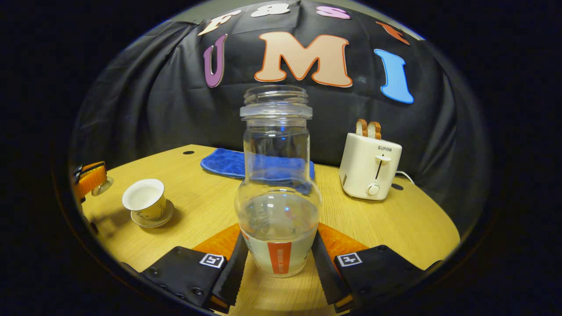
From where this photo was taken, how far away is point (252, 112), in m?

0.067

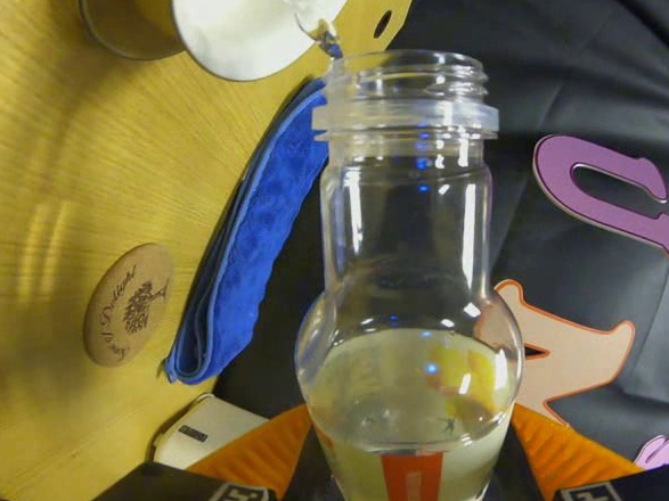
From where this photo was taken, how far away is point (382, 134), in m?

0.070

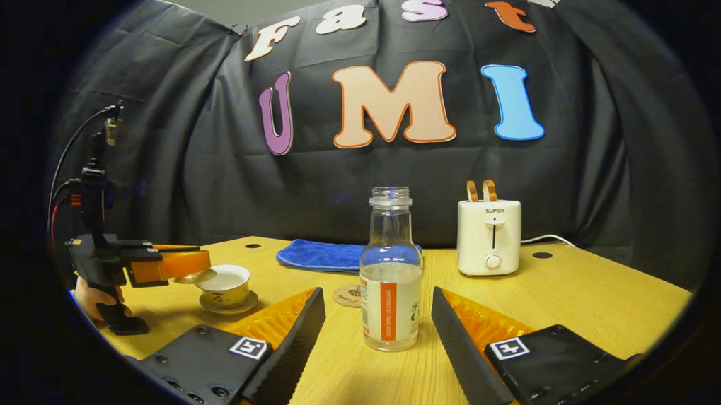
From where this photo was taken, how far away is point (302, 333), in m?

0.099

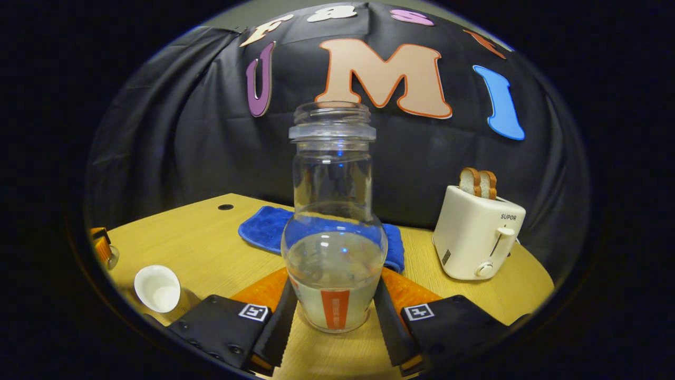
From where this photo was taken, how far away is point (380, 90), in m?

0.344

